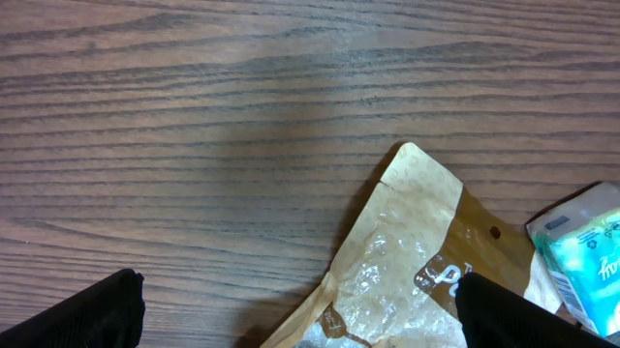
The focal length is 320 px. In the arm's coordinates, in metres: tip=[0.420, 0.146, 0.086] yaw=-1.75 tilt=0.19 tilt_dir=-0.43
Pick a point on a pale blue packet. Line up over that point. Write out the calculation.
Pale blue packet: at (573, 232)
Where the gripper would land: (300, 195)
Gap right in the image ≈ 0.144 m
Gap up in the image ≈ -0.014 m
Image right, in the arm's axes = (cos(yaw), sin(yaw)) = (cos(-1.75), sin(-1.75)) = (-0.178, -0.984)
Image up, in the arm's axes = (-sin(yaw), cos(yaw)) = (0.984, -0.178)
Move = gap right × image right + gap up × image up = 0.144 × (-0.178, -0.984) + (-0.014) × (0.984, -0.178) = (-0.039, -0.139) m
Goal = tip + move = (0.420, 0.146) + (-0.039, -0.139) = (0.381, 0.007) m
Length of the move = √((-0.039)² + (-0.139)²) = 0.144 m
Lined up to begin with (within 0.02 m)? 0.144 ≥ 0.02, so no
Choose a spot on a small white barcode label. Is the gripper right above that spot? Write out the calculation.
Small white barcode label: at (565, 286)
Where the gripper would land: (300, 195)
Gap right in the image ≈ 0.154 m
Gap up in the image ≈ -0.051 m
Image right, in the arm's axes = (cos(yaw), sin(yaw)) = (cos(-1.75), sin(-1.75)) = (-0.178, -0.984)
Image up, in the arm's axes = (-sin(yaw), cos(yaw)) = (0.984, -0.178)
Move = gap right × image right + gap up × image up = 0.154 × (-0.178, -0.984) + (-0.051) × (0.984, -0.178) = (-0.078, -0.142) m
Goal = tip + move = (0.420, 0.146) + (-0.078, -0.142) = (0.342, 0.004) m
Length of the move = √((-0.078)² + (-0.142)²) = 0.162 m
Lined up (within 0.02 m)? 0.162 ≥ 0.02, so no
